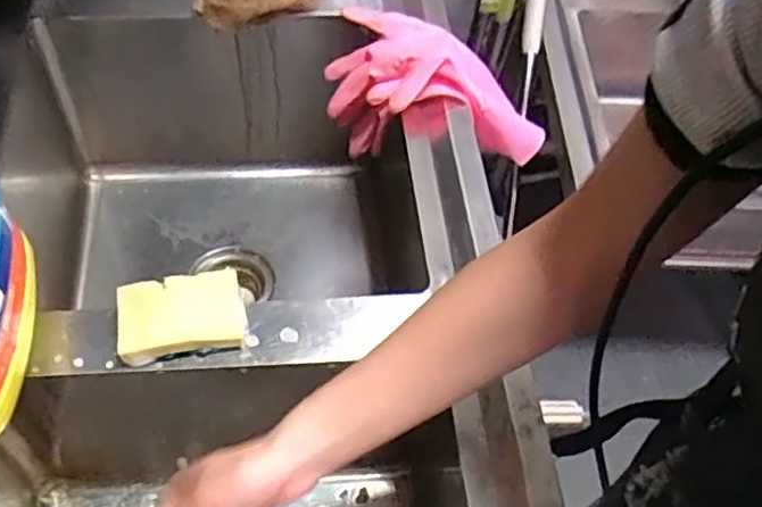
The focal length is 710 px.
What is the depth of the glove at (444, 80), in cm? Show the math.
Opposite edges: (329, 116), (527, 118)
Real size ~ 22.6 cm
Apparent size = sqrt((527 - 329)**2 + (118 - 116)**2) = 198 px
Distance from the camera = focal length * real size / apparent size = 710 * 22.6 / 198 = 81.0 cm
